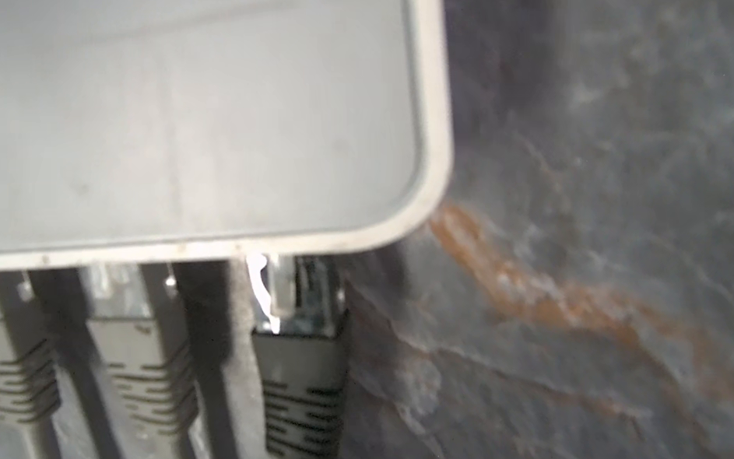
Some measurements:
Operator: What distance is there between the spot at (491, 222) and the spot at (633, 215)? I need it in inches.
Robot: 0.7 in
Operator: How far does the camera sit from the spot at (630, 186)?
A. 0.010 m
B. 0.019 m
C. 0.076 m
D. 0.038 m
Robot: C
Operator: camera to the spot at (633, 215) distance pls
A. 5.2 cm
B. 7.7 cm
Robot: B
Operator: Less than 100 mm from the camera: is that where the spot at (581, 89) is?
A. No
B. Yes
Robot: B
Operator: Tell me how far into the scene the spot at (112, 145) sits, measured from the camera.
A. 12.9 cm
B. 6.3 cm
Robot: B
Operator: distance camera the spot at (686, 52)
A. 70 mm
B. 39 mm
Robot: A
